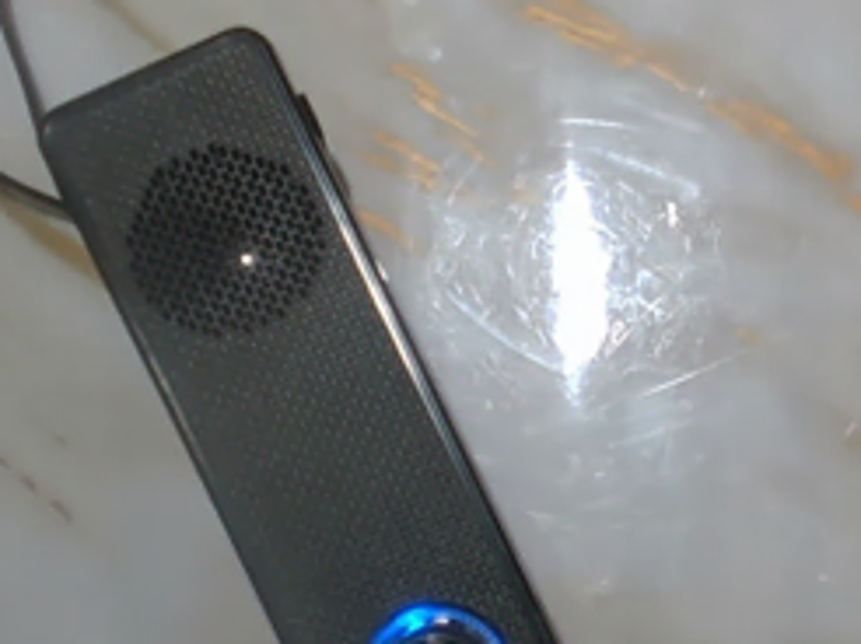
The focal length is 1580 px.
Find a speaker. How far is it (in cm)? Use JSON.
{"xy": [197, 176], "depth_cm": 37.1}
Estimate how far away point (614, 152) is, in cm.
42.7
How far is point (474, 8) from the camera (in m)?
0.426
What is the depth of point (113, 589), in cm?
42.9
